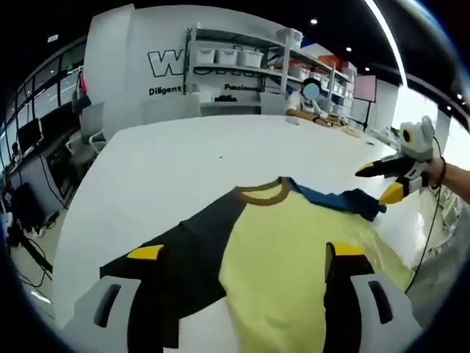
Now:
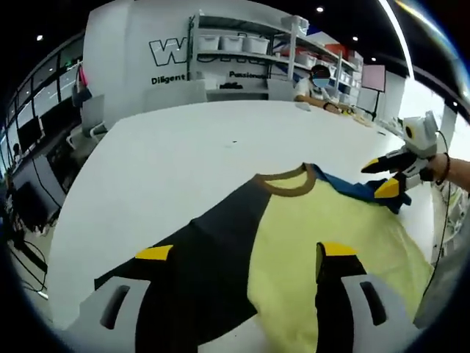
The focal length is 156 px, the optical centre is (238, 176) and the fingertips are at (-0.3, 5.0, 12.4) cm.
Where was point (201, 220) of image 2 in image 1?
[188, 223]
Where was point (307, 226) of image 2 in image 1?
[278, 231]
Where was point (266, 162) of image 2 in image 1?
[251, 174]
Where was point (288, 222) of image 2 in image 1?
[260, 226]
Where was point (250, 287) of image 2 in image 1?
[222, 275]
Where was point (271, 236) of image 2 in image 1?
[244, 238]
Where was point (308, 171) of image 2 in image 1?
[283, 184]
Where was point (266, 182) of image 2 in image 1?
[243, 193]
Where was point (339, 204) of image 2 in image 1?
[311, 213]
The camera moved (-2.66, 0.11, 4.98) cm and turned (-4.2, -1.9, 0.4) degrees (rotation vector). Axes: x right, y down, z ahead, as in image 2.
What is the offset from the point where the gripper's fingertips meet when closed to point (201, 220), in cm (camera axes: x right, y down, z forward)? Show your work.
Same point in image 1: (188, 223)
Lens distortion: small
Corrected for the turn = (188, 223) rotated by (4.2, 1.9, -0.4) degrees = (195, 211)
Disparity in y = 211 - 220 = -9 px, too small to triangulate
Depth by eye ~ 20.8 cm
Right of the camera ~ -5.2 cm
Down from the camera ~ 6.2 cm
Offset = (right, down, depth) - fingertips = (-5.2, 6.2, 20.8) - (-0.3, 5.0, 12.4) = (-4.9, 1.2, 8.4) cm
Between the fingers? no
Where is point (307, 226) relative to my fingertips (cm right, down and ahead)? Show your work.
Same point in image 1: (278, 231)
Lens distortion: too large to triangulate
Depth by eye ~ 20.5 cm
Right of the camera ~ 10.1 cm
Down from the camera ~ 7.3 cm
Offset = (right, down, depth) - fingertips = (10.1, 7.3, 20.5) - (-0.3, 5.0, 12.4) = (10.4, 2.3, 8.1) cm
Between the fingers? no
